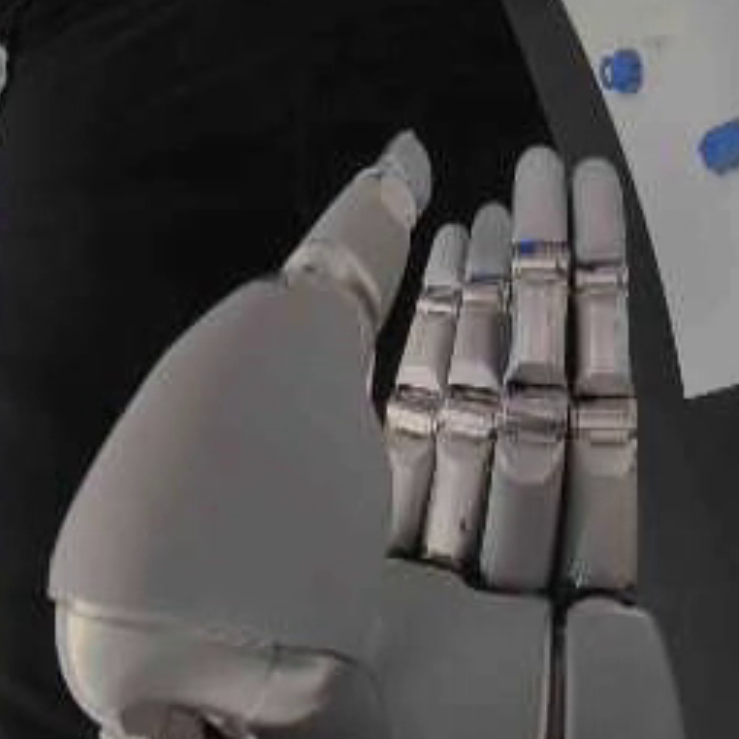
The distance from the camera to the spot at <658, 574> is 24 centimetres.
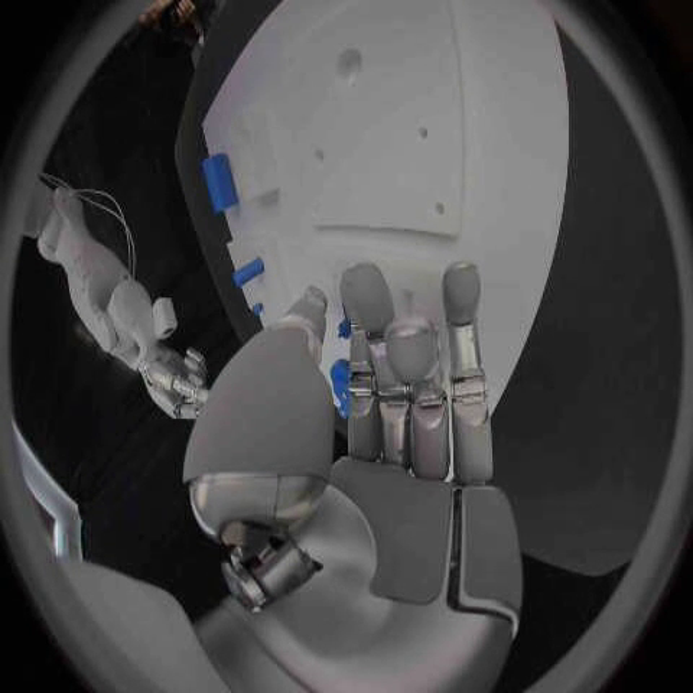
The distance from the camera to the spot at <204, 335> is 106 centimetres.
